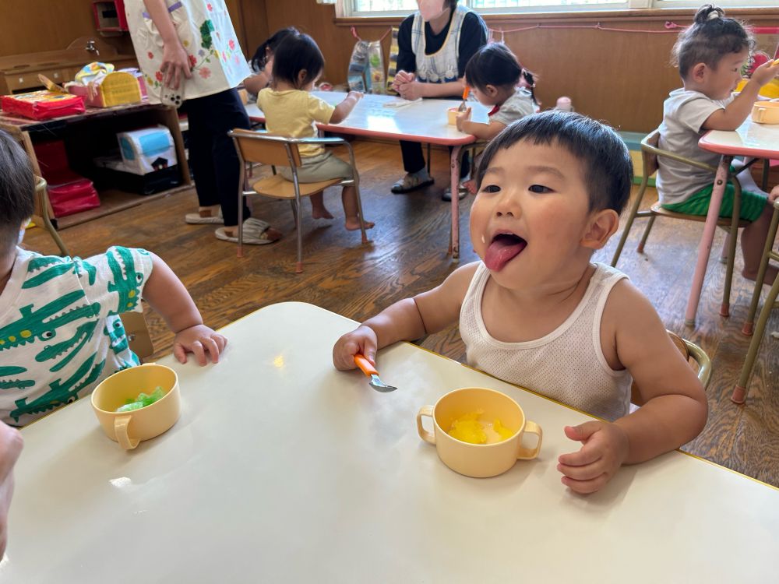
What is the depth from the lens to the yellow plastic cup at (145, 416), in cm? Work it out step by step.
Edges: (99, 423), (178, 381)
True span parallel to the image plane ~ 11.7 cm
Apparent span = sqrt((178 - 99)**2 + (423 - 381)**2) = 89 px
Focal length ~ 570 px
Distance = focal length * true span / apparent span = 570 * 11.7 / 89 = 74.9 cm
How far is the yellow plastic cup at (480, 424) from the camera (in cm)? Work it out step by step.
Edges: (417, 432), (542, 432)
True span parallel to the image plane ~ 14.6 cm
Apparent span = 542 - 417 = 125 px
Distance = focal length * true span / apparent span = 570 * 14.6 / 125 = 66.6 cm
